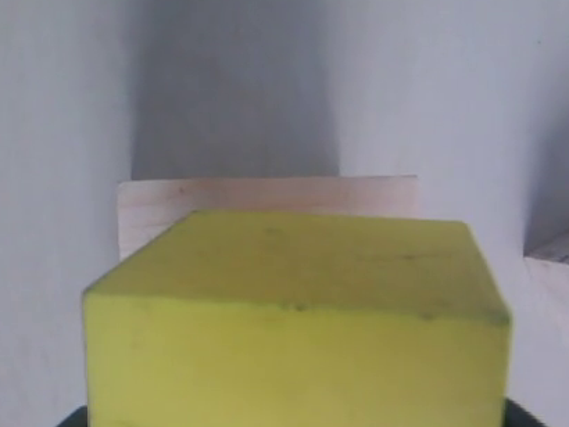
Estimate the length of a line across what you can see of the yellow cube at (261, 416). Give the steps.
Actual span ≈ 5.8 cm
Endpoints: (89, 416), (503, 416)
Span in pixels = 503 - 89 = 414 px
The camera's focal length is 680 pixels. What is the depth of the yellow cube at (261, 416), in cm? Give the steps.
Distance from the camera = focal length · actual span / span in pixels = 680 · 5.8 / 414 = 9.5 cm
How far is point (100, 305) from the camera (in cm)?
9.5
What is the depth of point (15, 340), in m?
0.249
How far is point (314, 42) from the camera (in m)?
0.257
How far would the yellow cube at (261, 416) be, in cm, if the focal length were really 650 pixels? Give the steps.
Distance from the camera = focal length · actual span / span in pixels = 650 · 5.8 / 414 = 9.1 cm
